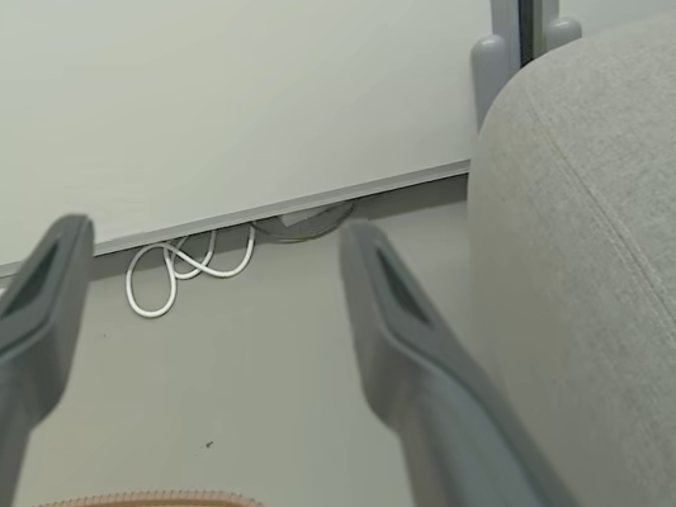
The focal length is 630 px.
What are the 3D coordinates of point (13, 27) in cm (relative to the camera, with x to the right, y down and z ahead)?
(-36.1, -25.5, 62.5)

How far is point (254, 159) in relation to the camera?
784mm

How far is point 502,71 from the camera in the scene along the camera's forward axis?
0.750m

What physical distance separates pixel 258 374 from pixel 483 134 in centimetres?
38.1

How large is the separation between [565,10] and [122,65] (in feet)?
1.652

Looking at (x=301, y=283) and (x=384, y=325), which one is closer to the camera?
(x=384, y=325)

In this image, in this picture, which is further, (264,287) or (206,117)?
(264,287)

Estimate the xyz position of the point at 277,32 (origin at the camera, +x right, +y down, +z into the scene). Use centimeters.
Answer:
(-6.7, -25.1, 68.0)

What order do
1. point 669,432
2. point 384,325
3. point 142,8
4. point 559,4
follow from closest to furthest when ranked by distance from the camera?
1. point 384,325
2. point 669,432
3. point 142,8
4. point 559,4

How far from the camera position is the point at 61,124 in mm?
712

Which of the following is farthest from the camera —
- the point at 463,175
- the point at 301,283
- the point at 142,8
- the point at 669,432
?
the point at 463,175

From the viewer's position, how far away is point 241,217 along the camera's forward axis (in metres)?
0.839

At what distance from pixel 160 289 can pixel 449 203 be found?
42.3cm

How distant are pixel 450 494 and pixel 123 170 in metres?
0.767

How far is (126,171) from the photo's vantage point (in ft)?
2.525

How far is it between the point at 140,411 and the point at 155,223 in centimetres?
25.7

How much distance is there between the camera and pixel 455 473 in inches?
2.74

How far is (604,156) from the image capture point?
1.173 feet

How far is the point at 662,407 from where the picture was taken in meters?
0.270

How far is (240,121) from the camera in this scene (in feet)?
2.442

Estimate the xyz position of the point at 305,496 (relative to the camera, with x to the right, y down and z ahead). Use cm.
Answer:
(-3.3, 22.8, 60.5)

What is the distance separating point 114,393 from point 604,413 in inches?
23.13

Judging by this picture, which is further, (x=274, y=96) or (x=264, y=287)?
(x=264, y=287)
